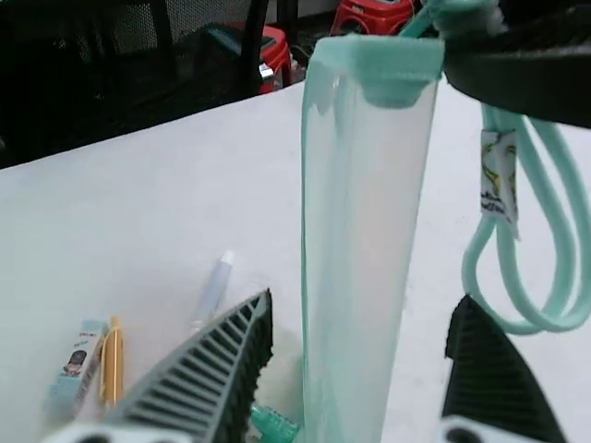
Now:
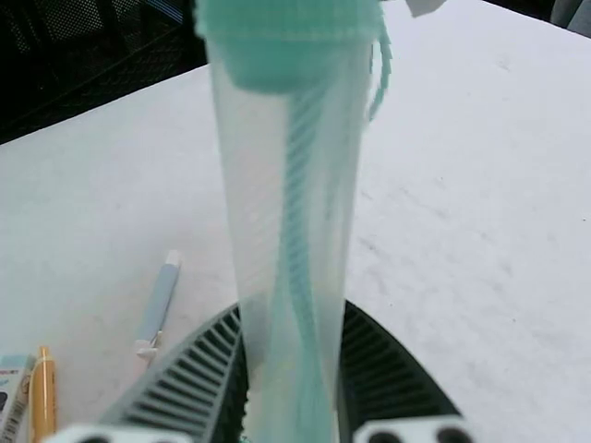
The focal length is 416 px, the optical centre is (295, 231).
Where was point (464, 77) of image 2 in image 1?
hidden
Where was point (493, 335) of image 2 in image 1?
hidden
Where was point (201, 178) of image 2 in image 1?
[256, 193]
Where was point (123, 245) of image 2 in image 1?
[185, 242]
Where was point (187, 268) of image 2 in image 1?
[239, 266]
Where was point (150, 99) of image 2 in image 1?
[215, 121]
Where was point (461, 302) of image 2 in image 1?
hidden
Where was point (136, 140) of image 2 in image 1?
[201, 155]
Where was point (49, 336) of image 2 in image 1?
[120, 310]
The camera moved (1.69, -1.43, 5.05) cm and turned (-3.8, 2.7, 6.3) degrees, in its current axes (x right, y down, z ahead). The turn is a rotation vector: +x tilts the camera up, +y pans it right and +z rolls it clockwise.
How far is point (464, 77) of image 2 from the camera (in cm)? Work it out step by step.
In image 1: hidden, so can't triangulate
Depth ≈ 41.0 cm
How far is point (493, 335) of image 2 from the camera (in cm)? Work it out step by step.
In image 1: hidden, so can't triangulate
Depth ≈ 26.1 cm
